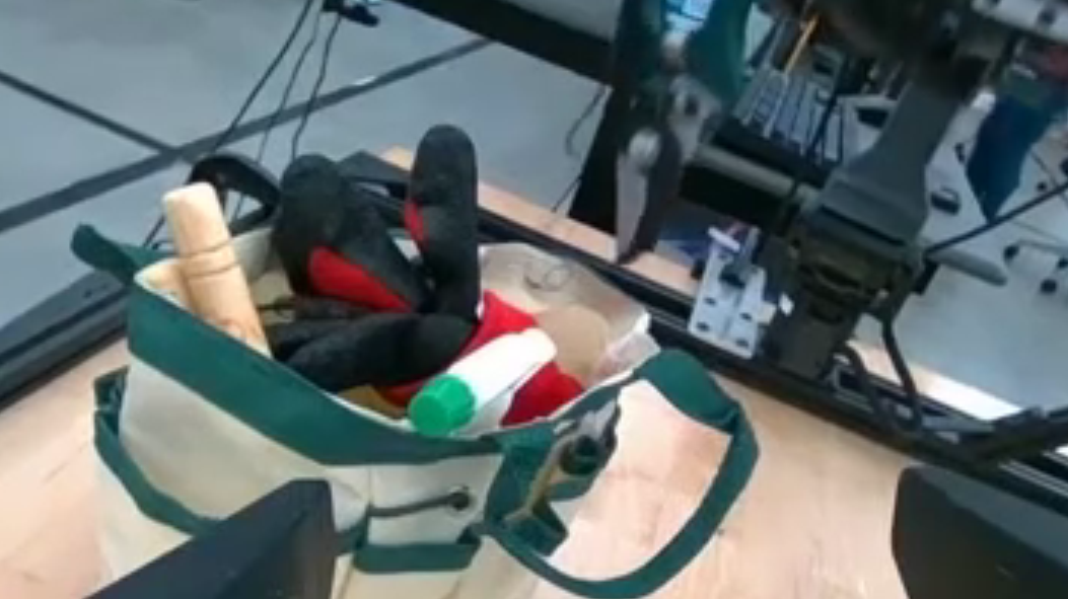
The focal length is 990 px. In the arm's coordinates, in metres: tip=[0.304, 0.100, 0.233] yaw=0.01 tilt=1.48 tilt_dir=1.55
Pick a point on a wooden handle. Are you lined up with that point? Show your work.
Wooden handle: at (214, 305)
Where the gripper would land if it went straight down: below the image
Offset right in the image ≈ -0.075 m
Offset up in the image ≈ 0.154 m
Image right, in the arm's axes = (cos(yaw), sin(yaw)) = (cos(0.01), sin(0.01)) = (1.000, 0.010)
Image up, in the arm's axes = (-sin(yaw), cos(yaw)) = (-0.010, 1.000)
Move = offset right · image right + offset up · image up = -0.075 · (1.000, 0.010) + 0.154 · (-0.010, 1.000) = (-0.077, 0.153) m
New position = tip + move = (0.304, 0.100) + (-0.077, 0.153) = (0.227, 0.253) m
Length of the move = √((-0.077)² + 0.153²) = 0.171 m
Lined up (within 0.02 m)? 0.171 ≥ 0.02, so no
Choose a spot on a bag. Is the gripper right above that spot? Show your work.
Bag: at (220, 430)
Where the gripper would land if it went straight down: below the image
Offset right in the image ≈ -0.063 m
Offset up in the image ≈ 0.131 m
Image right, in the arm's axes = (cos(yaw), sin(yaw)) = (cos(0.01), sin(0.01)) = (1.000, 0.010)
Image up, in the arm's axes = (-sin(yaw), cos(yaw)) = (-0.010, 1.000)
Move = offset right · image right + offset up · image up = -0.063 · (1.000, 0.010) + 0.131 · (-0.010, 1.000) = (-0.064, 0.130) m
New position = tip + move = (0.304, 0.100) + (-0.064, 0.130) = (0.240, 0.230) m
Length of the move = √((-0.064)² + 0.130²) = 0.145 m
Lined up (within 0.02 m)? 0.145 ≥ 0.02, so no
